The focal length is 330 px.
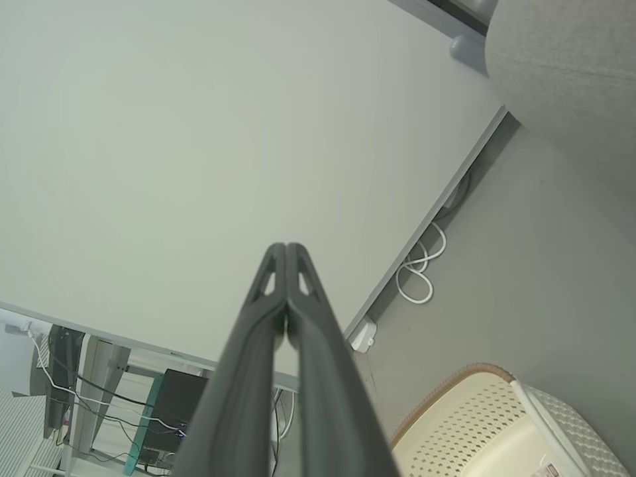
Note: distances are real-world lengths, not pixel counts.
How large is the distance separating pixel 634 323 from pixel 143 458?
1.969 meters

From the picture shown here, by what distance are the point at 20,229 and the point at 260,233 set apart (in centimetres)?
54.5

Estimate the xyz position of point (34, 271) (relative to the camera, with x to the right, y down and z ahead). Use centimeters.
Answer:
(-69.1, 8.1, 71.6)

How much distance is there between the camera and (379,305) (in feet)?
3.175

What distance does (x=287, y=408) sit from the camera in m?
1.306

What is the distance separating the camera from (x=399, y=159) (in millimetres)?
704

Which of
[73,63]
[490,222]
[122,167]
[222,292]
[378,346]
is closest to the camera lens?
[73,63]

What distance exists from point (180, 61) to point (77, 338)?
89.9 centimetres

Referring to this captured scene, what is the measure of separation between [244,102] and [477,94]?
460mm

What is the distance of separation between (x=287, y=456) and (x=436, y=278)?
2.879ft

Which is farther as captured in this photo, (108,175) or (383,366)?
(383,366)

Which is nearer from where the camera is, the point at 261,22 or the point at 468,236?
the point at 261,22

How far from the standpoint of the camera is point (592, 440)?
0.369m

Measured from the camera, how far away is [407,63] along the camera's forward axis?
61.0 cm

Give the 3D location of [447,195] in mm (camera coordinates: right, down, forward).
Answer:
(291, -98, 758)

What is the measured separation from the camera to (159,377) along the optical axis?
1903mm

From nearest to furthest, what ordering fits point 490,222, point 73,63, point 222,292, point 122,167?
1. point 73,63
2. point 122,167
3. point 490,222
4. point 222,292

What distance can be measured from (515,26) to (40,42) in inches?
27.77

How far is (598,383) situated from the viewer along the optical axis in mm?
446

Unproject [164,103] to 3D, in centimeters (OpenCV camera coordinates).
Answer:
(-28.9, -25.6, 58.1)

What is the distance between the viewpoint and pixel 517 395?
367 millimetres

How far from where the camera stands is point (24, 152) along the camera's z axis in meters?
0.584

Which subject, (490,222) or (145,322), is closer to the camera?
(490,222)
